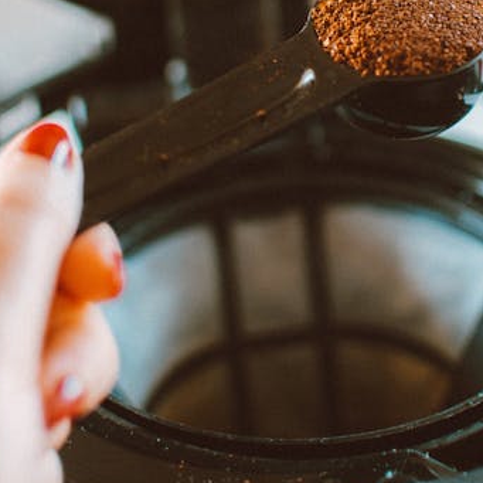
Prompt: What's the range from the camera to the spot at [174, 292]? A rough figure will do. Answer in a sentence.
Response: The range from the camera to the spot at [174, 292] is 15 in.

Prompt: What's the range from the camera to the black plastic scoop located at [309, 72]? A rough figure will do. Answer in a sentence.
Response: The range from the camera to the black plastic scoop located at [309, 72] is 11 in.

Prompt: What's the range from the camera to the scoop handle located at [213, 125]? A rough figure will do. Answer in a sentence.
Response: The range from the camera to the scoop handle located at [213, 125] is 12 in.

Prompt: What's the range from the camera to the mesh filter located at [315, 322]? A rough figure will do. Answer in a sentence.
Response: The range from the camera to the mesh filter located at [315, 322] is 16 in.

Prompt: What's the range from the camera to the coffee grounds located at [402, 23]? A rough figure will do. Answer in a sentence.
Response: The range from the camera to the coffee grounds located at [402, 23] is 11 in.

Prompt: What's the range from the camera to the spot at [384, 179]? A rough figure will do. Answer in a sentence.
Response: The range from the camera to the spot at [384, 179] is 16 in.

Prompt: Can you estimate how far the black plastic scoop located at [309, 72] is from the scoop handle located at [213, 125]? A rough figure will do. Answer in a sentence.
Response: The 3D distance between the scoop handle located at [213, 125] and the black plastic scoop located at [309, 72] comes to 1 in.

Prompt: what is distance of the spot at [234, 189] to the camera
A rough figure will do. Answer in a sentence.
Response: In camera coordinates, the spot at [234, 189] has a depth of 16 in.

